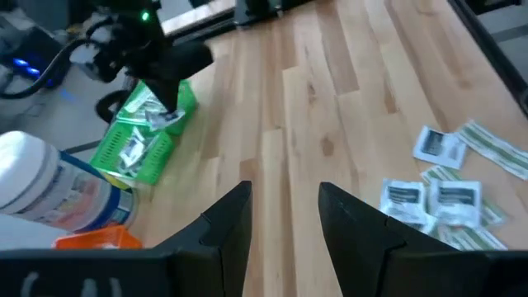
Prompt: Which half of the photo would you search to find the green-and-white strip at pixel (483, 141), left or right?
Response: right

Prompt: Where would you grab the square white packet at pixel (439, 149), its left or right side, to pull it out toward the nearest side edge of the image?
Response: right

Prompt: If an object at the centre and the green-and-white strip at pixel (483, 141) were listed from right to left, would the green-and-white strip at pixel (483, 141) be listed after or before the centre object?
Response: before

